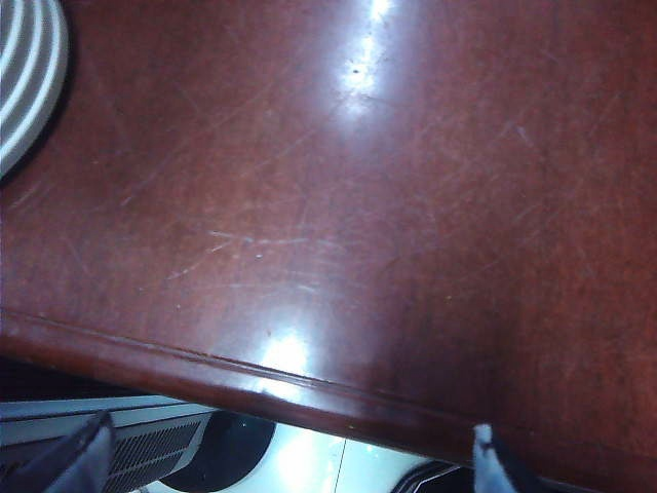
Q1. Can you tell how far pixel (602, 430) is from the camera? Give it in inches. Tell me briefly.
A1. About 7.0 inches.

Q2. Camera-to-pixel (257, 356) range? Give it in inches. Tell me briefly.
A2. 7.5 inches or so.

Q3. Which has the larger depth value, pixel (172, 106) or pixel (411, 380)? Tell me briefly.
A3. Pixel (172, 106) is the farther one.

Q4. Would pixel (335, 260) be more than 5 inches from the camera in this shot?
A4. Yes

